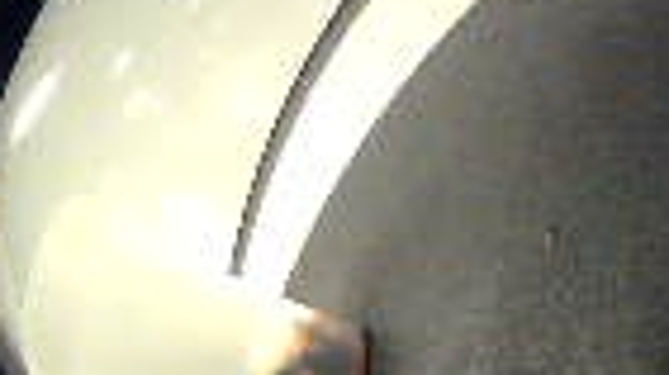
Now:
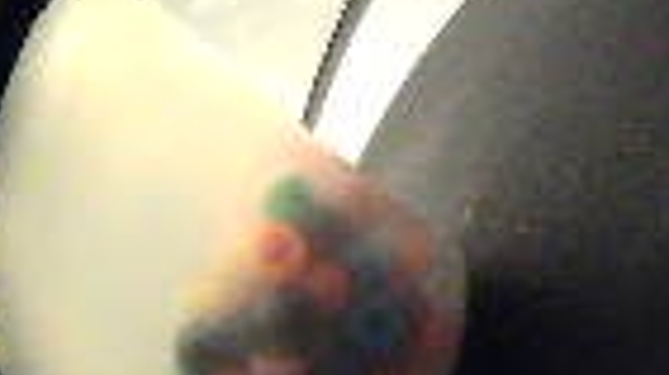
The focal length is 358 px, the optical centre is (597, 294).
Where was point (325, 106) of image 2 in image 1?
[250, 245]
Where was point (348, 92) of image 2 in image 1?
[269, 232]
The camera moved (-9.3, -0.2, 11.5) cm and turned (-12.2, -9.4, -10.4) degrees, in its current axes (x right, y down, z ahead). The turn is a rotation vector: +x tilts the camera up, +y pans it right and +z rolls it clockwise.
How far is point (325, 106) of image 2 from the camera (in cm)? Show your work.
In image 1: (250, 245)
Lens distortion: too large to triangulate
Estimated depth: about 56.1 cm
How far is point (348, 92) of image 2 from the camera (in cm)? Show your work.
In image 1: (269, 232)
Lens distortion: too large to triangulate
Estimated depth: about 54.8 cm
